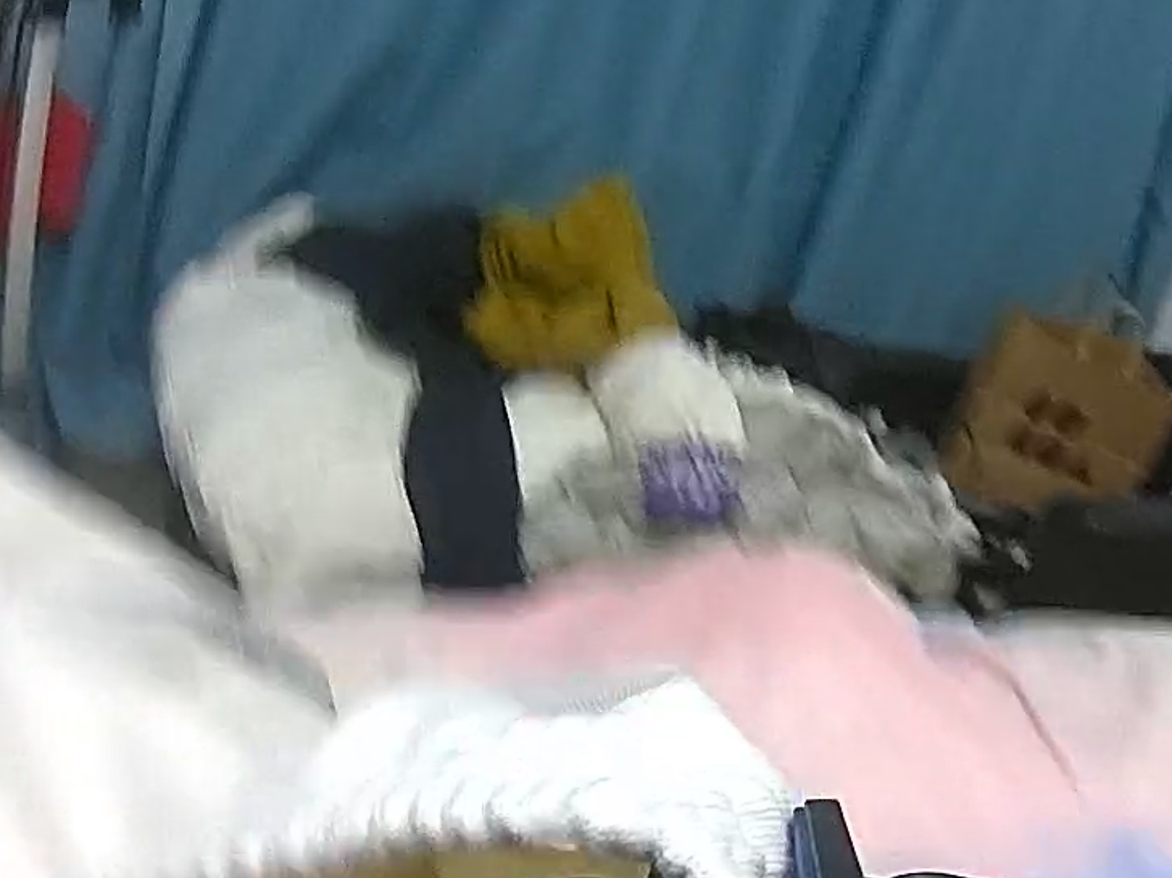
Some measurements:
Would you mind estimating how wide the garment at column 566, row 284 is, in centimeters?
~22.0 centimeters
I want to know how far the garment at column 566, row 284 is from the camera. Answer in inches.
~51.1 inches
